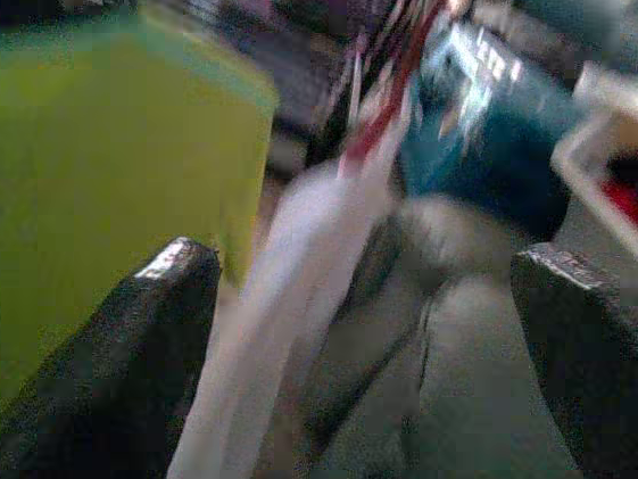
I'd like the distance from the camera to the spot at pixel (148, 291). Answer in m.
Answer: 0.074
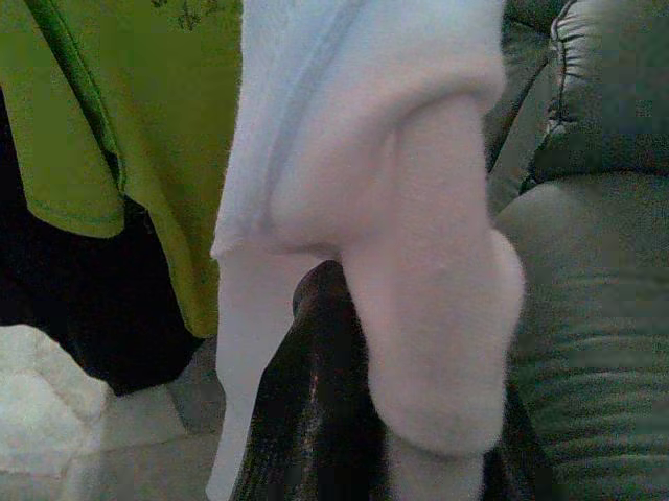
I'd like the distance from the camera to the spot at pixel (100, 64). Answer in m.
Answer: 0.301
